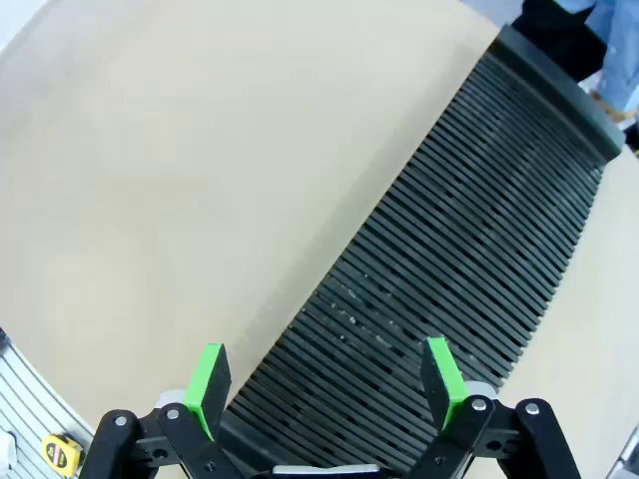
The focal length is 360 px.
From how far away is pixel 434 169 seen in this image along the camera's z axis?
0.275m

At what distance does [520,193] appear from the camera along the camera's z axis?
0.909 feet

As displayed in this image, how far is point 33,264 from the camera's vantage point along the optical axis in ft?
0.889

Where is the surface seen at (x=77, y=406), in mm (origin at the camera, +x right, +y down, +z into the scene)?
(-225, 148, 258)

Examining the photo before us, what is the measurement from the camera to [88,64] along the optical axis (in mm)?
297

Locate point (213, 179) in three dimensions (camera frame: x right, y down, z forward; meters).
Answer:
(-0.089, -0.057, 0.288)

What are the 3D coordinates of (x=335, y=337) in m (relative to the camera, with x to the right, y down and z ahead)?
(0.012, 0.066, 0.258)

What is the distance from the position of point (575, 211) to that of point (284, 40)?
1.051ft

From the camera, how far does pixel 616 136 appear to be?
0.871ft

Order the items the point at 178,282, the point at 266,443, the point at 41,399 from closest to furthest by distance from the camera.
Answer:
the point at 266,443, the point at 178,282, the point at 41,399

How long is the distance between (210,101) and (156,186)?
9.0 centimetres

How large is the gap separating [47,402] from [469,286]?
1.822 feet

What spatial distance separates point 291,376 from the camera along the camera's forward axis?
0.251 meters

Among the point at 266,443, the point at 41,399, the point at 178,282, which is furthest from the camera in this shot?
the point at 41,399

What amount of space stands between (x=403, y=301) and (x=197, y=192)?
18.7 centimetres

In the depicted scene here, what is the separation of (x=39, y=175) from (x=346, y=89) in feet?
1.035

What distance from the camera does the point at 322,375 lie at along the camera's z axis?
254mm

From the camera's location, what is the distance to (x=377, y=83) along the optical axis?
305 mm

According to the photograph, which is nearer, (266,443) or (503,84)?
(266,443)

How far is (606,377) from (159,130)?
50.7 centimetres

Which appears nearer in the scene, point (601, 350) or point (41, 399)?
point (601, 350)

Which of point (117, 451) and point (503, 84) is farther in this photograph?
point (503, 84)

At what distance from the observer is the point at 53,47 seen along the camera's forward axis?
0.979 ft
